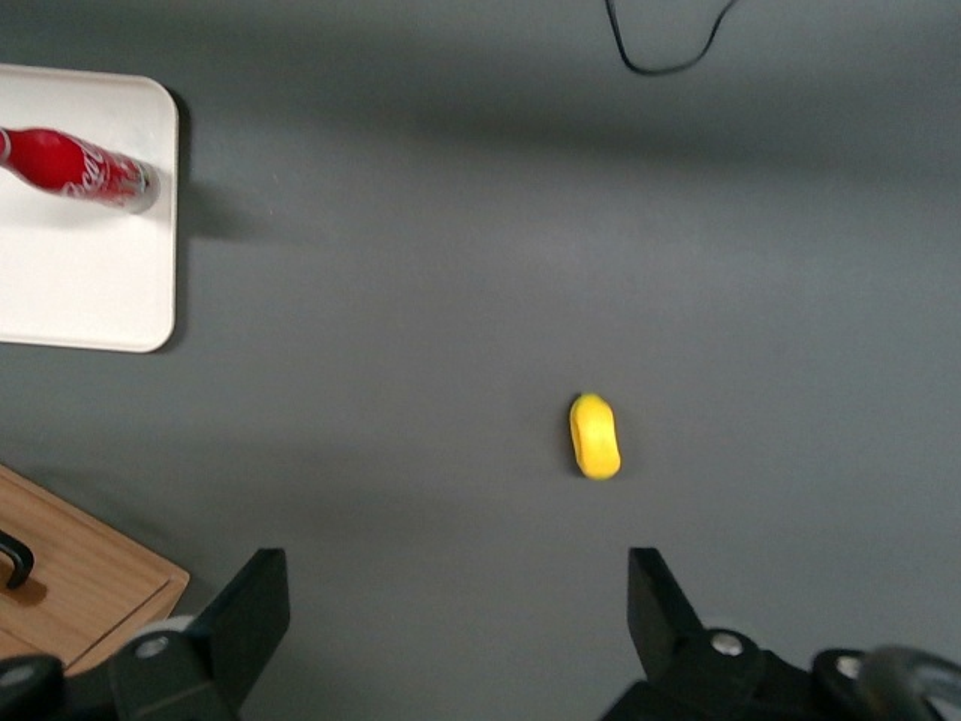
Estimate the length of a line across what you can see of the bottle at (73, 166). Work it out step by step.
True size: about 4.7 cm
Endpoints: (64, 195), (82, 141)
Size in pixels = sqrt((82 - 64)^2 + (195 - 141)^2) = 57 px
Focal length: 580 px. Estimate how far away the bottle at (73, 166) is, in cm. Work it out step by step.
Distance from the camera = focal length * true size / size in pixels = 580 * 4.7 / 57 = 47.8 cm
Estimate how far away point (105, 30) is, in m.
0.56
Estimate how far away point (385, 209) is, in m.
0.58
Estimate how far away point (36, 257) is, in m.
0.58
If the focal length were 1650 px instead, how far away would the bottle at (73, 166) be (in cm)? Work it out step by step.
Distance from the camera = focal length * true size / size in pixels = 1650 * 4.7 / 57 = 136.1 cm
